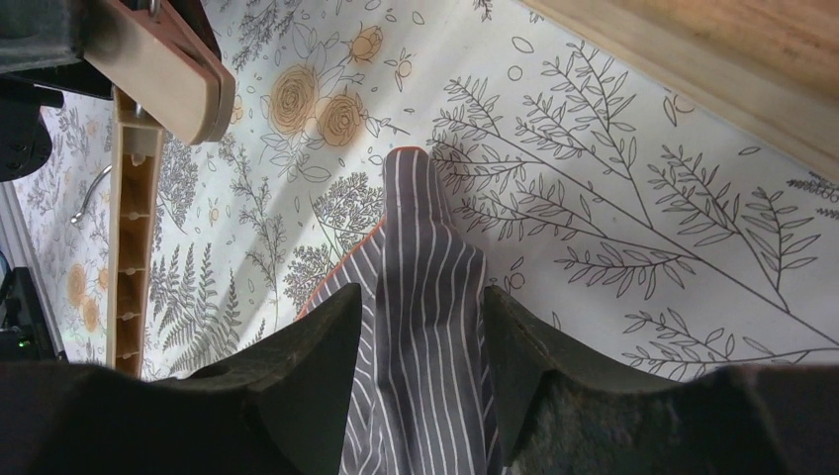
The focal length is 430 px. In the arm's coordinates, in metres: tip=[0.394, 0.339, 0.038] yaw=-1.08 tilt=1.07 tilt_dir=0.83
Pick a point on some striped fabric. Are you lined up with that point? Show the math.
Striped fabric: pixel (420, 421)
Spot straight below the gripper: (439, 291)
Error right in the image: about -0.008 m
Error up in the image: about -0.049 m
Image right, in the arm's axes = (cos(yaw), sin(yaw)) = (cos(-1.08), sin(-1.08)) = (0.471, -0.882)
Image up, in the arm's axes = (-sin(yaw), cos(yaw)) = (0.882, 0.471)
Move = error right * image right + error up * image up = -0.008 * (0.471, -0.882) + (-0.049) * (0.882, 0.471) = (-0.047, -0.016) m
New position = tip + move = (0.394, 0.339) + (-0.047, -0.016) = (0.347, 0.323) m
Distance to move = sqrt((-0.047)^2 + (-0.016)^2) = 0.050 m
Lined up (within 0.02 m)? 0.050 >= 0.02, so no
